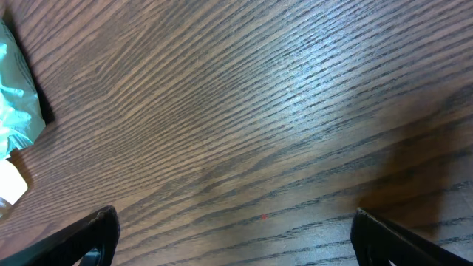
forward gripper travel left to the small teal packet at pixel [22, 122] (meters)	0.092
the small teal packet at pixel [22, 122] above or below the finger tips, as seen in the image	above
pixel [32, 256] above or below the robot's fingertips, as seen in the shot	below
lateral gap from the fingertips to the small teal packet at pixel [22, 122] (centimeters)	left by 16.0
